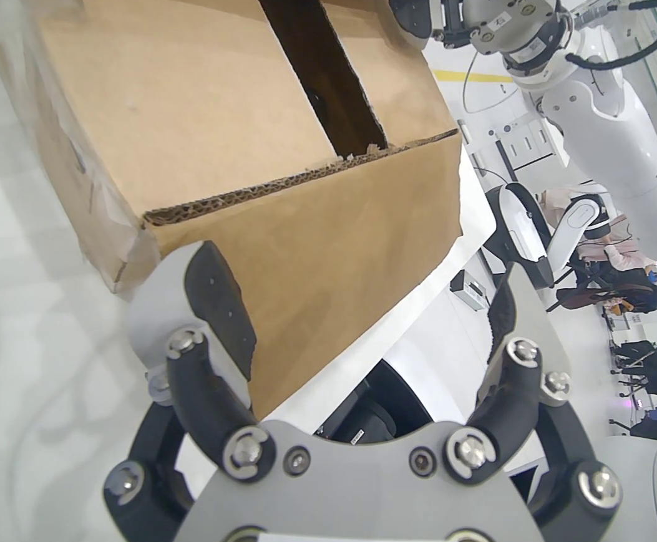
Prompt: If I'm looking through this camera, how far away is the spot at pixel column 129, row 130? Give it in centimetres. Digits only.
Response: 11.1

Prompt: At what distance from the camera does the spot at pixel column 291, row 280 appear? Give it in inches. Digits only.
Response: 6.2

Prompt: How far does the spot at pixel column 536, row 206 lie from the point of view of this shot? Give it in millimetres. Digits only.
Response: 1788

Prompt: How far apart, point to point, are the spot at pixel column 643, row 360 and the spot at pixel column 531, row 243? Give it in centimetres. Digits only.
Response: 352.5

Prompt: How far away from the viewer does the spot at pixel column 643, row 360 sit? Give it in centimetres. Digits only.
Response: 331.1

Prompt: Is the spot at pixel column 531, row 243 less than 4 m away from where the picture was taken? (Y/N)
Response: Y

